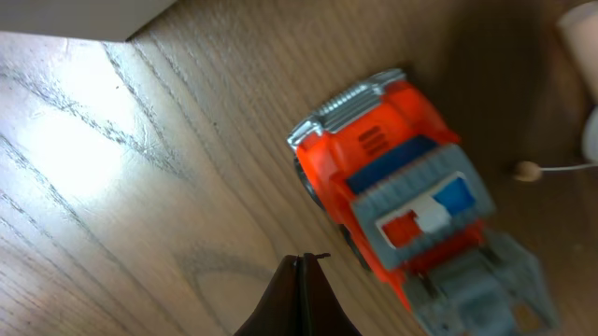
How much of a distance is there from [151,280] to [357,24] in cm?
17.5

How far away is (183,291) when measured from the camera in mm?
179

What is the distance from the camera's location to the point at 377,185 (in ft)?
0.315

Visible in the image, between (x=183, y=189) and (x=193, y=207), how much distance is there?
0.037 ft

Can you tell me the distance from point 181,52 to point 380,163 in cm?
9.9

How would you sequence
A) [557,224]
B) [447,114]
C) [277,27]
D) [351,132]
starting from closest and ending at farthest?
1. [351,132]
2. [277,27]
3. [447,114]
4. [557,224]

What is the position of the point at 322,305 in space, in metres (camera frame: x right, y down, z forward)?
(0.005, 0.029, 0.062)

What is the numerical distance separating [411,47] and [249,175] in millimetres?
101

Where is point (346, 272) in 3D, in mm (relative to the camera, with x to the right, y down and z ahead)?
(30, 64, 184)

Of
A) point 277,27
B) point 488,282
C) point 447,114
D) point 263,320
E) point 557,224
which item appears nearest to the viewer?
point 263,320

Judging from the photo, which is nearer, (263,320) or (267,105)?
(263,320)

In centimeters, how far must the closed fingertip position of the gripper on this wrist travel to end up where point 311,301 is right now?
3.3

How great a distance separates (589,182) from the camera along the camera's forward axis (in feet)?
0.583

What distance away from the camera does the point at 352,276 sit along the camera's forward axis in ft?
0.609

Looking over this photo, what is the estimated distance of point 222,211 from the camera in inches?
6.40

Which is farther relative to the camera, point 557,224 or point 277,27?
point 557,224

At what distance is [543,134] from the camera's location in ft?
0.539

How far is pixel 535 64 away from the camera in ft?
0.494

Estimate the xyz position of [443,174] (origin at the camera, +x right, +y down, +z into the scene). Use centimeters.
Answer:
(4.5, 0.2, 9.2)

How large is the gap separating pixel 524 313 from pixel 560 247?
0.142 meters

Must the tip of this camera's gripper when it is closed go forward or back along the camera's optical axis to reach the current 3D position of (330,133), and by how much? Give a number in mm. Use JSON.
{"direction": "forward", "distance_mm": 20}

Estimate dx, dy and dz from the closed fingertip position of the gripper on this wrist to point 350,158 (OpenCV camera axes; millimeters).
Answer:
(20, -38, 14)

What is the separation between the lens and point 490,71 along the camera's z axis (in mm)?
150

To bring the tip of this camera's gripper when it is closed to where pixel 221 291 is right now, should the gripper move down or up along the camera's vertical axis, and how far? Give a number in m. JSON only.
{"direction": "down", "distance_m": 0.040}

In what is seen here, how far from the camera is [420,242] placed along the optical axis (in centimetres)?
9.5

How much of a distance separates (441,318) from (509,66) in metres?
0.128

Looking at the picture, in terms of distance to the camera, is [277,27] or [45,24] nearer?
[45,24]
